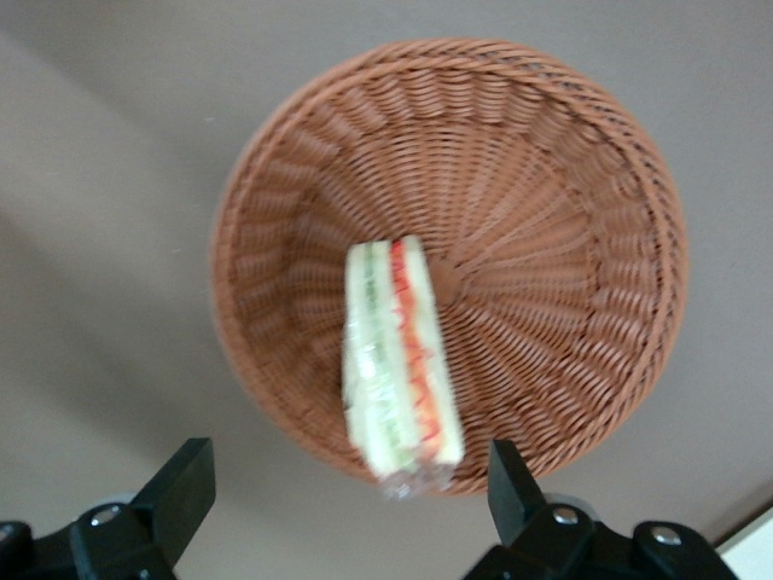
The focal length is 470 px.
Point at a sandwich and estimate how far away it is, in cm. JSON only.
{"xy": [400, 355], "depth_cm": 26.7}
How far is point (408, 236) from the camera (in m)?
0.315
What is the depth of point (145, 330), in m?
0.375
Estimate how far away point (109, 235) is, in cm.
35.4
